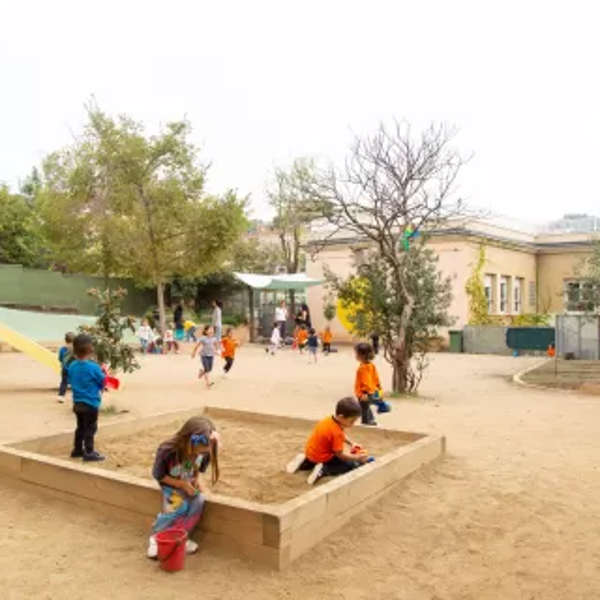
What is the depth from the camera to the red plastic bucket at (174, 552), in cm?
416.0
